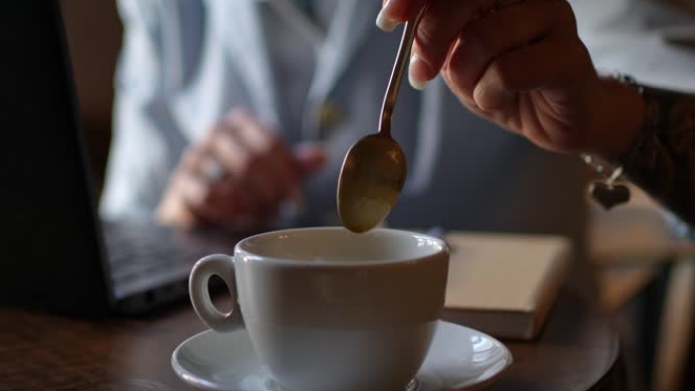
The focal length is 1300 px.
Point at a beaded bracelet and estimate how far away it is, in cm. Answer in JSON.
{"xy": [615, 171], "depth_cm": 68.8}
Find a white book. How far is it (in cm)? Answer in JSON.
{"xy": [504, 281], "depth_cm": 67.4}
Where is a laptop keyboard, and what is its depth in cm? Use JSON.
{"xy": [155, 253], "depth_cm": 80.8}
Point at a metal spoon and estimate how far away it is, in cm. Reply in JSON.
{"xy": [375, 158], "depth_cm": 57.1}
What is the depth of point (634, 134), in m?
0.678
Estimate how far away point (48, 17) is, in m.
0.613
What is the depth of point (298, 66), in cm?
112.8
